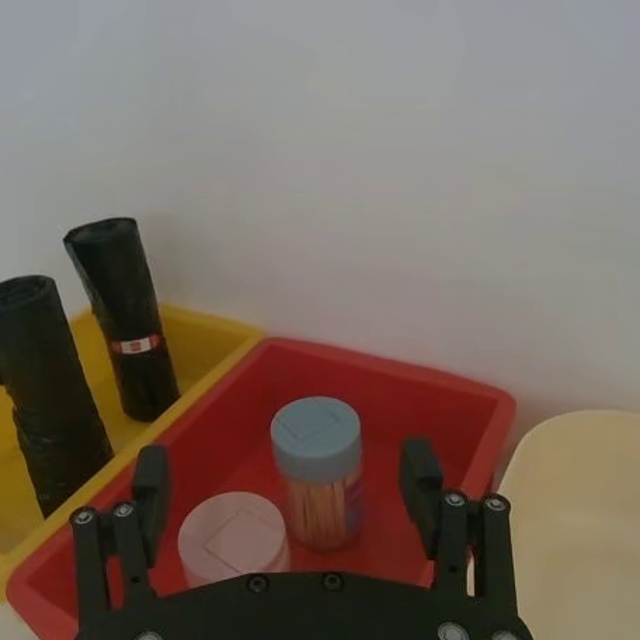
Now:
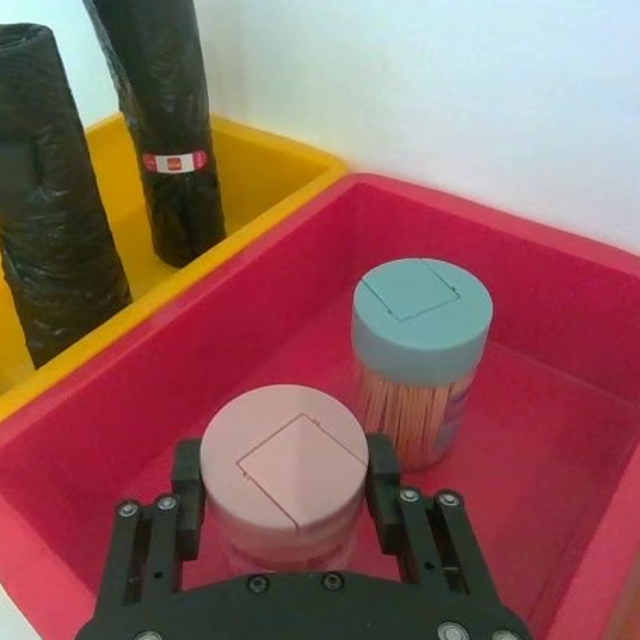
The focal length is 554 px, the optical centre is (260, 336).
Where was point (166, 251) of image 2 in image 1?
[134, 411]
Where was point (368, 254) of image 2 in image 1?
[286, 394]
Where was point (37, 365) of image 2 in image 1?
[47, 512]
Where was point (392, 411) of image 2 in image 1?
[309, 505]
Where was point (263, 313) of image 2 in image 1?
[213, 449]
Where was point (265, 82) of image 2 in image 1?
[196, 279]
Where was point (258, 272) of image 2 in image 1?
[206, 420]
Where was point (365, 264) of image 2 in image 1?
[285, 401]
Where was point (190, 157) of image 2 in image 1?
[147, 340]
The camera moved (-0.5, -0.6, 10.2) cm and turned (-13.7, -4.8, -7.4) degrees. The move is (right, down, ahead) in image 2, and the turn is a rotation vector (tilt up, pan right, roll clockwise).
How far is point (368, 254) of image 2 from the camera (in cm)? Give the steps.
In image 1: (286, 394)
Lens distortion: small
With the camera's turn undone = (286, 394) rotated by (13.7, 4.8, 7.4) degrees = (334, 267)
Disparity in x = 334 − 368 = -34 px
Pixels from centre = 334 − 260 = 74 px
Depth = (focal length × move right − pixels from centre × move ahead) / disparity = (554 × (-0.5) − 74 × 10.2) / (-34) = (-277 − 754.8) / (-34) = -1031.8 / (-34) = 30.3 cm
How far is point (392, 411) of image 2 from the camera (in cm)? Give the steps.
In image 1: (309, 505)
Lens distortion: small
With the camera's turn undone = (309, 505) rotated by (13.7, 4.8, 7.4) degrees = (340, 376)
Disparity in x = 340 − 392 = -52 px
Pixels from centre = 340 − 260 = 80 px
Depth = (focal length × move right − pixels from centre × move ahead) / disparity = (554 × (-0.5) − 80 × 10.2) / (-52) = (-277 − 816) / (-52) = -1093 / (-52) = 21.0 cm
